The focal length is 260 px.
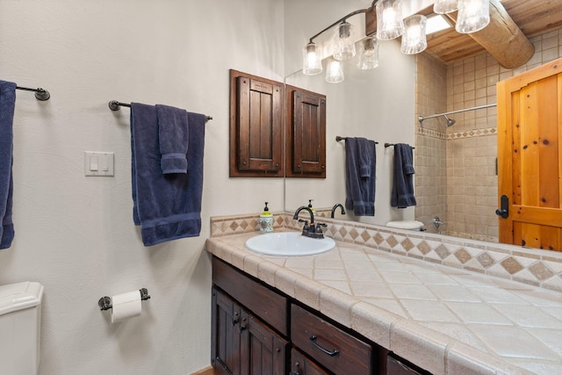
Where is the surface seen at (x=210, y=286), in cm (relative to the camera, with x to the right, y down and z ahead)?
(-41, 58, 151)

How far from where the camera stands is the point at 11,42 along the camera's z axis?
40.1 inches

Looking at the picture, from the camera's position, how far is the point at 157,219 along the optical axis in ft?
3.97

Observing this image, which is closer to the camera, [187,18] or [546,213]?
[546,213]

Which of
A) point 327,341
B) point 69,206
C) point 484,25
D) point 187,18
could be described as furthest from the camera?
point 187,18

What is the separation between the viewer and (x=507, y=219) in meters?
0.89

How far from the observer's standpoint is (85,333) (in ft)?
3.85

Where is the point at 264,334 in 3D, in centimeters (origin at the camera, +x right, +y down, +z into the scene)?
(-6, 57, 101)

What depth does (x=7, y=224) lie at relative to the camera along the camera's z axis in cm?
96

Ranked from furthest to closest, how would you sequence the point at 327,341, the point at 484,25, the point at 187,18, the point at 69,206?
the point at 187,18 → the point at 69,206 → the point at 484,25 → the point at 327,341

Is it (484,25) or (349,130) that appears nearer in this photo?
(484,25)

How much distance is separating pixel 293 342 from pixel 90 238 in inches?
39.4

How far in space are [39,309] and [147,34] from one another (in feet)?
4.27

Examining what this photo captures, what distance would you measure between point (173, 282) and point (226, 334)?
39 cm

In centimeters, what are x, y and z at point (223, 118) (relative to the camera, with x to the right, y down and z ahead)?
(-35, -42, 156)

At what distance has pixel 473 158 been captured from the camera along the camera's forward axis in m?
0.96

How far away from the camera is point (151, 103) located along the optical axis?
1.32 m

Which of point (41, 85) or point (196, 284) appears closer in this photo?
point (41, 85)

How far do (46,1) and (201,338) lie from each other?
177 centimetres

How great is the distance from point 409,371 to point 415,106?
98cm

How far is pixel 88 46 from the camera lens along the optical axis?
117 cm

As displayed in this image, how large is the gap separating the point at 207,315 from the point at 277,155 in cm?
109

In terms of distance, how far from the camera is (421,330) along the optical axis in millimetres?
548
